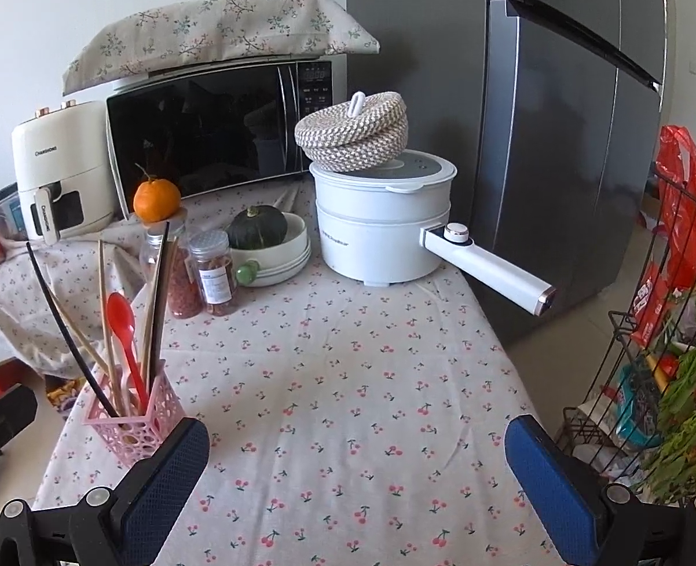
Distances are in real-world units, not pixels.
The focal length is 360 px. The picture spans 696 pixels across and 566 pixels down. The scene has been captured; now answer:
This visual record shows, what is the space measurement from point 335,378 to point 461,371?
156mm

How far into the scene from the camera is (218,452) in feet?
1.074

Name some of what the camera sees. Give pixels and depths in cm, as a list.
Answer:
- basket (136, 420): 24.4 cm
- squash (264, 241): 56.1 cm
- fridge (530, 113): 51.2 cm

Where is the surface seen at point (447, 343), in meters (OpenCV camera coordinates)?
(0.134, 0.080, 0.462)

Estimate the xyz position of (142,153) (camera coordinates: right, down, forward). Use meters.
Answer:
(-0.382, -0.249, 0.557)

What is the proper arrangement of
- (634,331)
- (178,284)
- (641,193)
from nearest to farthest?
1. (634,331)
2. (178,284)
3. (641,193)

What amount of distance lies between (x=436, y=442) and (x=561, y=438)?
0.922 feet

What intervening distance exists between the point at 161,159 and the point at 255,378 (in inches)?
17.99

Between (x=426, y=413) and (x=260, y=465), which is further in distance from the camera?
(x=426, y=413)

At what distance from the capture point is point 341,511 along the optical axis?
27.2 centimetres

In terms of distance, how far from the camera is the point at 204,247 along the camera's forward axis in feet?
1.527

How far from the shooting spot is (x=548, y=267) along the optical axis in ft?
2.492

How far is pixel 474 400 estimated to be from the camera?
37.6 cm

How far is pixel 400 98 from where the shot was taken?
47.0 centimetres

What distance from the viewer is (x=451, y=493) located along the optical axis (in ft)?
0.920

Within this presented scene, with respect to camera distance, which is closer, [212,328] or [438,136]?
[212,328]

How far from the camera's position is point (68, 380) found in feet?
2.048

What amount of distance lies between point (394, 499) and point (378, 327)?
9.91 inches
